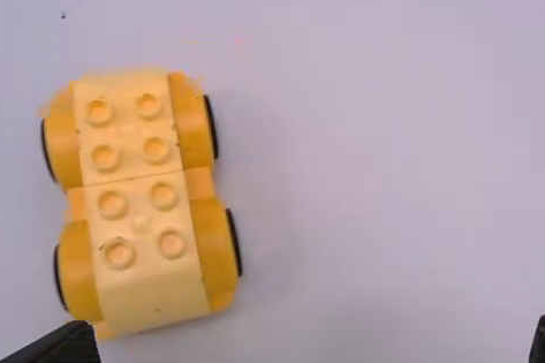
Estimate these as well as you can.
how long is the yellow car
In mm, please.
87
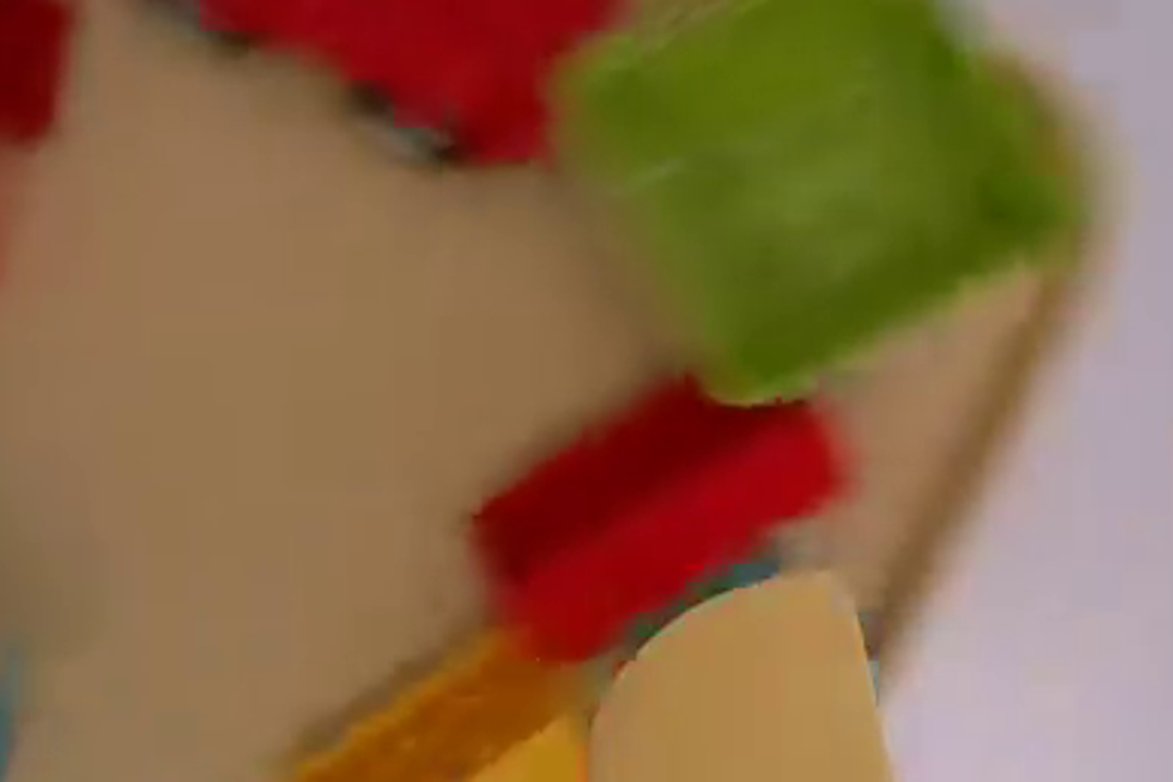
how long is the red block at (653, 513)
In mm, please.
62
